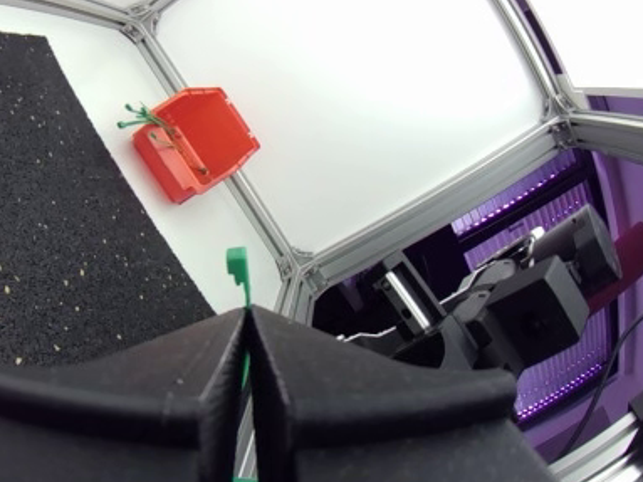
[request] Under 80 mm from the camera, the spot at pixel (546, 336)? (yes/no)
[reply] no
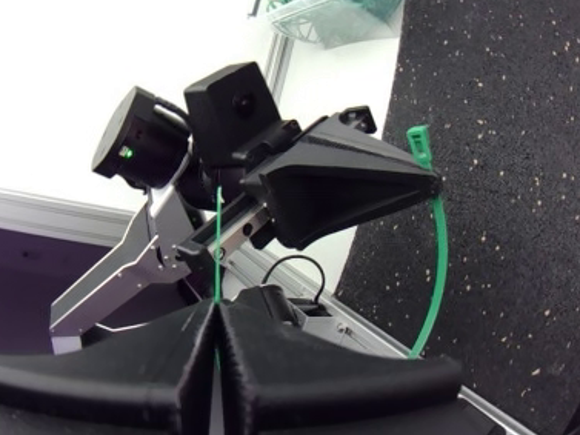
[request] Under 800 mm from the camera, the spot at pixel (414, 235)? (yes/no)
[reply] yes
